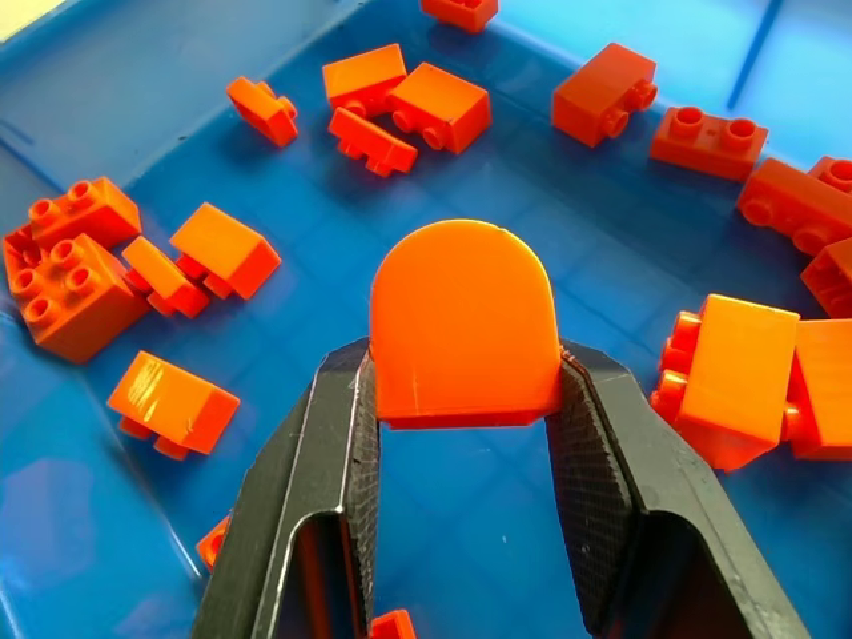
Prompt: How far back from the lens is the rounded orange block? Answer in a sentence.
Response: The rounded orange block sits 8.9 cm from the camera.

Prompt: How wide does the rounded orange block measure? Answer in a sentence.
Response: The estimated width of the rounded orange block is 3.2 cm.

